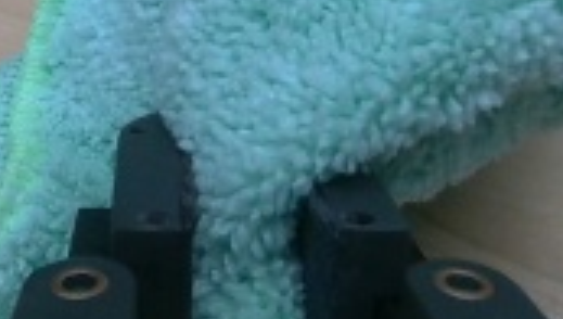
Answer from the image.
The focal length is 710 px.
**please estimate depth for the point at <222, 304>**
8.1cm

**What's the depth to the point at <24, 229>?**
9.2cm

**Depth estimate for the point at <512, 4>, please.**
8.4cm

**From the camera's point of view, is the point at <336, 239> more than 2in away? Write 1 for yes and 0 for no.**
1

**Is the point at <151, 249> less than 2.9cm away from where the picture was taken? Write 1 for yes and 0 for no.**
0

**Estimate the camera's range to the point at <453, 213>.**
15.5cm

